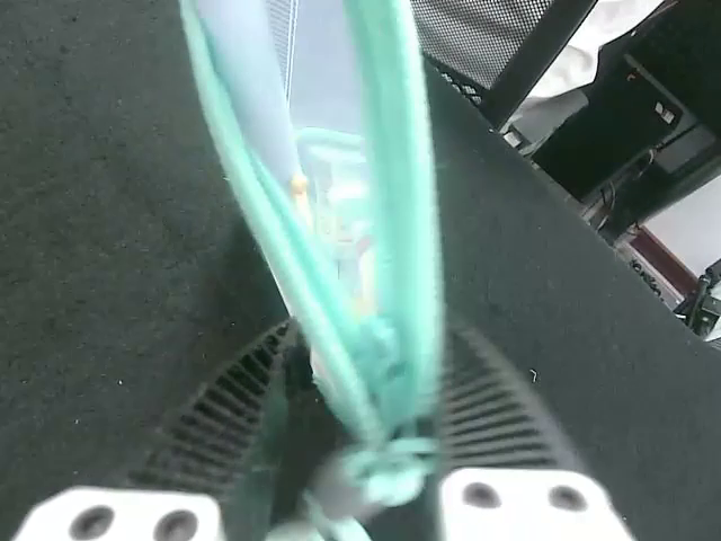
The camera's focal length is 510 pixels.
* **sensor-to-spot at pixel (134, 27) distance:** 35.1 cm
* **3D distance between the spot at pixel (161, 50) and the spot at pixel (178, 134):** 7.4 cm
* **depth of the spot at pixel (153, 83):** 33.3 cm
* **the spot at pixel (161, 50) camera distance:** 35.0 cm
